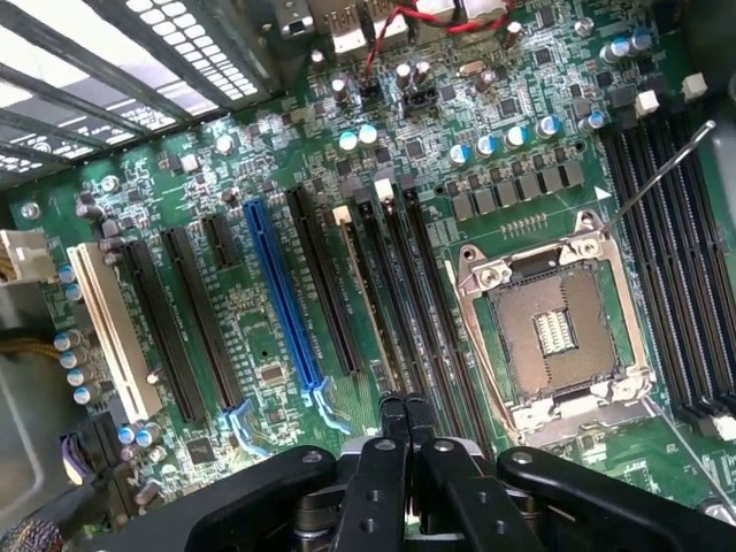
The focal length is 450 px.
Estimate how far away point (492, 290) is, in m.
0.207
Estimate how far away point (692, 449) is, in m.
0.215
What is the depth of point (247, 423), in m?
0.218
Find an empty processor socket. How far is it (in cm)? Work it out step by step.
Location: (552, 328)
Endpoints: (541, 278), (574, 390)
Span in the image = √((574 − 541)² + (390 − 278)²) = 117 px
Physical span ≈ 5.6 cm
Distance = focal length × physical span / span in the image = 450 × 5.6 / 117 = 21.5 cm
